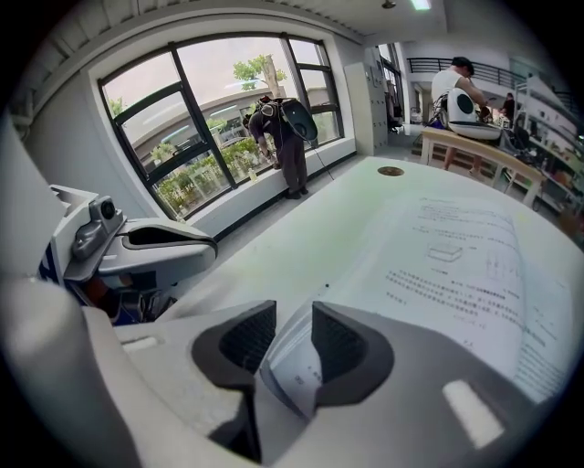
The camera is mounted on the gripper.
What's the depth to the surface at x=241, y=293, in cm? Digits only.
14.4
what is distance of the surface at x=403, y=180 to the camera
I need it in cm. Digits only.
21.3
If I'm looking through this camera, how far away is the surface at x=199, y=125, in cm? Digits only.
117.5
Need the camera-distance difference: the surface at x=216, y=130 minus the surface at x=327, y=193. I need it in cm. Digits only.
114.2
